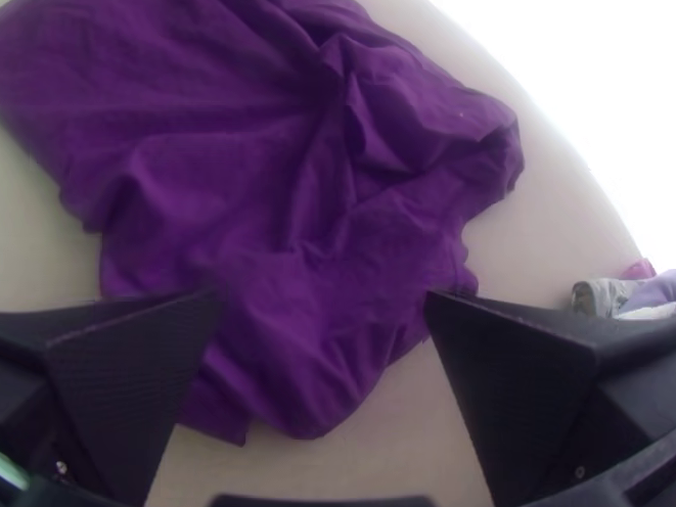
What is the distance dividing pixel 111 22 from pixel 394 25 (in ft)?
0.965

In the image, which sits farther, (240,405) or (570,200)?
(570,200)

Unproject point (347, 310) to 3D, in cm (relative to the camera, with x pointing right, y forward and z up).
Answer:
(0.5, 18.0, -2.9)

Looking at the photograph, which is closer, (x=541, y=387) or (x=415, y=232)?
(x=541, y=387)

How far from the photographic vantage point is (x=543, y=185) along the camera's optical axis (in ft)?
1.050

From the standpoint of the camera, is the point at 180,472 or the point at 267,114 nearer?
the point at 180,472

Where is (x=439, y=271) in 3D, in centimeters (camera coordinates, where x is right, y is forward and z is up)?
(5.7, 19.2, -1.1)

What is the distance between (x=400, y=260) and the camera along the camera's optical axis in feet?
0.622

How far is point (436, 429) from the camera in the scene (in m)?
0.219

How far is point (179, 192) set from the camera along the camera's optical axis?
18.6cm

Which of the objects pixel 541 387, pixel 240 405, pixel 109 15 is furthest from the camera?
pixel 109 15

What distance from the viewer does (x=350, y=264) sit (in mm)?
187

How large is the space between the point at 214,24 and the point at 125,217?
0.170 meters

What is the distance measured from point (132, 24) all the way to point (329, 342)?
293mm

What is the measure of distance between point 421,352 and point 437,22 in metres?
0.376

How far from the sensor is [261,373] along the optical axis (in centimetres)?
16.6

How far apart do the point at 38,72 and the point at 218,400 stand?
283 millimetres

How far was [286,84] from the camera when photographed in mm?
232

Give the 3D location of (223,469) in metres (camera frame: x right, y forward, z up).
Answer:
(-0.066, 0.176, -0.134)

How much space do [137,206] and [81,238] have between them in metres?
0.058

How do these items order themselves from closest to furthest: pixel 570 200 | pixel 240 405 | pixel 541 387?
1. pixel 541 387
2. pixel 240 405
3. pixel 570 200

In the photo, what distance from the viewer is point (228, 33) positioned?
0.735 ft

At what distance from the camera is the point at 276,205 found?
206mm
